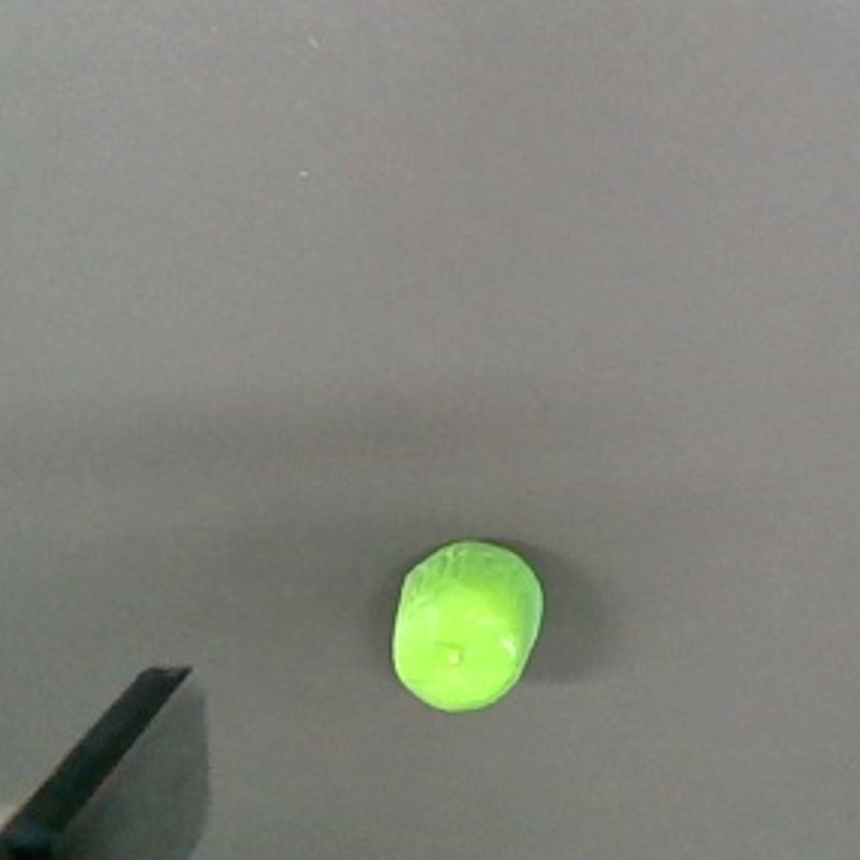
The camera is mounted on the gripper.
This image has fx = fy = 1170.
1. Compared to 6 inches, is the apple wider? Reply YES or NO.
NO
